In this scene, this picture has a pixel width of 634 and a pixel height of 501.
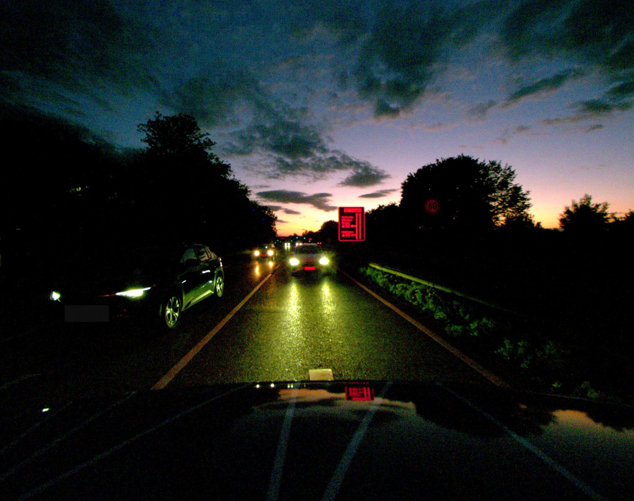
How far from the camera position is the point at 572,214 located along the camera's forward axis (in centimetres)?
3149

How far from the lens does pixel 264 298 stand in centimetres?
821

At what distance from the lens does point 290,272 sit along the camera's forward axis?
14852 millimetres

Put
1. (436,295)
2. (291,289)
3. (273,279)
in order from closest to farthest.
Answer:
(436,295), (291,289), (273,279)

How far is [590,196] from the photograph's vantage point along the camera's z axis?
29721mm

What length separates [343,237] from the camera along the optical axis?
2644 centimetres

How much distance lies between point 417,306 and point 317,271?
6.90 meters

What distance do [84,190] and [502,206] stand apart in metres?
56.1

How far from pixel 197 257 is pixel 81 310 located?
3.02 meters

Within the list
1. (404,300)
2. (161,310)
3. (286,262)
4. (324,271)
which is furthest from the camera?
(286,262)

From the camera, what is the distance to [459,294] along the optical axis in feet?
17.6

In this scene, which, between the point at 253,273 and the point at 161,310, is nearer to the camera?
the point at 161,310

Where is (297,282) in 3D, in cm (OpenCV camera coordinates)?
(-83, 131, 1111)

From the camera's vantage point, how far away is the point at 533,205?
2846 centimetres

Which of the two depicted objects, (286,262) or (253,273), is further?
(286,262)

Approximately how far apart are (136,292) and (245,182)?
197 feet

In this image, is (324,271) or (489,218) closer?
(324,271)

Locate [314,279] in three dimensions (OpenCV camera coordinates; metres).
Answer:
(-0.16, 1.27, 12.01)

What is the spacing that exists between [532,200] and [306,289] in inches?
1245

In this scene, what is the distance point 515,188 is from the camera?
30130mm

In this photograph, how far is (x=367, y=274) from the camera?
1059 cm

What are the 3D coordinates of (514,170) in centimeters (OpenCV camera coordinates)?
(2074, -841, 3008)

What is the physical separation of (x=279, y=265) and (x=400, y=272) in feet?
41.3
